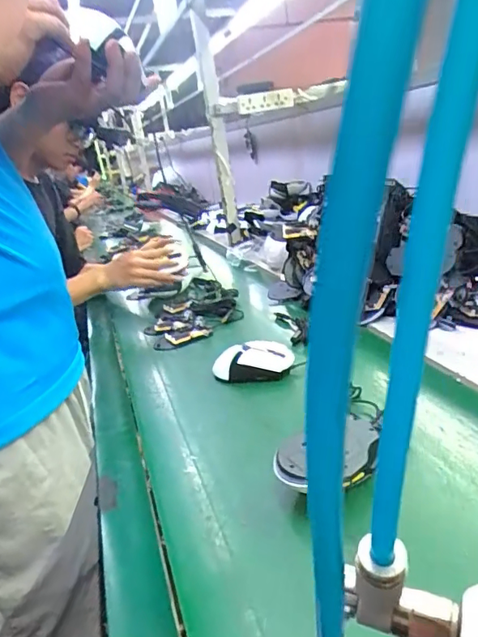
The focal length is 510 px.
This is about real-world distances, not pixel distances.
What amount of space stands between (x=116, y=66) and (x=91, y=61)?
0.155ft

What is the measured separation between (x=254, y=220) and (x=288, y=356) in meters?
1.22

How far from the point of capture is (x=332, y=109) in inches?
68.24

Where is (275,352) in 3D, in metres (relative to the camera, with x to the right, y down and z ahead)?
(0.057, 0.052, 0.788)

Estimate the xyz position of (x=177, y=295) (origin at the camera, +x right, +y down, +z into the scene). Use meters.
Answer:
(-0.158, -0.059, 1.296)

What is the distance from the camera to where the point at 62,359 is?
62.9 centimetres

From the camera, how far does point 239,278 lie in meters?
1.47

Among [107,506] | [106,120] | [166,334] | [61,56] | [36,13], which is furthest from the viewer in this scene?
[106,120]

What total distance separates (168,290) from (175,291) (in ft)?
0.08

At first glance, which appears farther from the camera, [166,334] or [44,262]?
[166,334]

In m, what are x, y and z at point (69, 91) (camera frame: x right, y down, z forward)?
(-0.239, -0.320, 0.718)

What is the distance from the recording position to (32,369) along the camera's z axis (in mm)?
577

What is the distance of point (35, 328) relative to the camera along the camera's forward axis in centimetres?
59.4

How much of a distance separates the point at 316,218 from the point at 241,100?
4.441ft

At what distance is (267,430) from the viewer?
0.80 m

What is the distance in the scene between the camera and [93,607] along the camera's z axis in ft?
2.00

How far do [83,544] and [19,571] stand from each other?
2.96 inches

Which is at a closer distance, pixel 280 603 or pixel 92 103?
pixel 92 103

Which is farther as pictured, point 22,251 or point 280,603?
point 280,603

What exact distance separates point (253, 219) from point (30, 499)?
1537mm

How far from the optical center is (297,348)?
87.5 centimetres

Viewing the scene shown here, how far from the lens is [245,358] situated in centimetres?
78.2

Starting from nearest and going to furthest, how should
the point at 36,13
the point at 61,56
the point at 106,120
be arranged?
the point at 36,13
the point at 61,56
the point at 106,120
